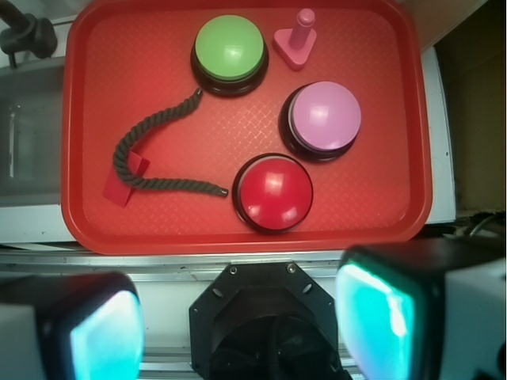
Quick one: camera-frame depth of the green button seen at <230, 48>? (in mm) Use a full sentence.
The green button seen at <230, 48> has a depth from the camera of 262 millimetres.
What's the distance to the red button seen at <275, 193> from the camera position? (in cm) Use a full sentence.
From the lens, the red button seen at <275, 193> is about 25.9 centimetres away.
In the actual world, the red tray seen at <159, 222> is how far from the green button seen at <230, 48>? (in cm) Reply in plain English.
Straight-line distance, the red tray seen at <159, 222> to the green button seen at <230, 48>: 19.7 centimetres.
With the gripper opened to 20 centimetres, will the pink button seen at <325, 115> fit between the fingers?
Yes
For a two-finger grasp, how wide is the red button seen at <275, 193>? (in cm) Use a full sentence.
The red button seen at <275, 193> has a width of 8.0 centimetres.
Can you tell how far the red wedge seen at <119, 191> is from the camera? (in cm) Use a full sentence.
The estimated depth of the red wedge seen at <119, 191> from the camera is 28.1 centimetres.
